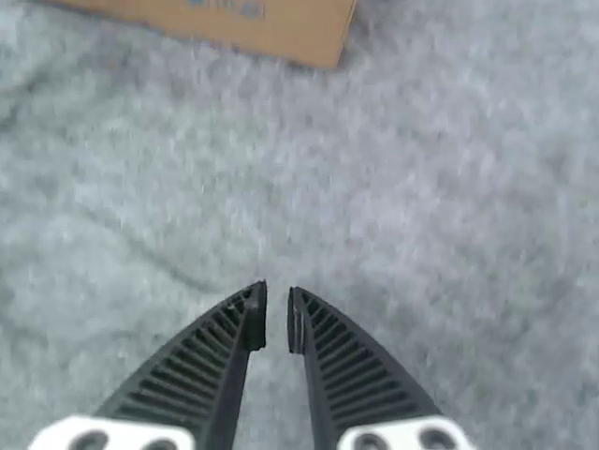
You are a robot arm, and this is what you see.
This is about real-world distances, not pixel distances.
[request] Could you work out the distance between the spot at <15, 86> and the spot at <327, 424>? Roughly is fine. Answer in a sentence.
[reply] A string stretched from the spot at <15, 86> to the spot at <327, 424> would measure 0.21 m.
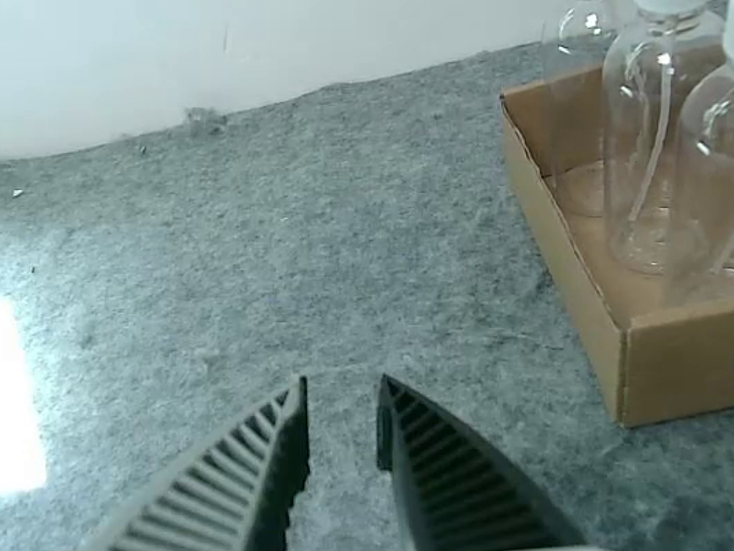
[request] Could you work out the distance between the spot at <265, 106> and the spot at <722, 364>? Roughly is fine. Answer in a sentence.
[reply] A string stretched from the spot at <265, 106> to the spot at <722, 364> would measure 0.45 m.
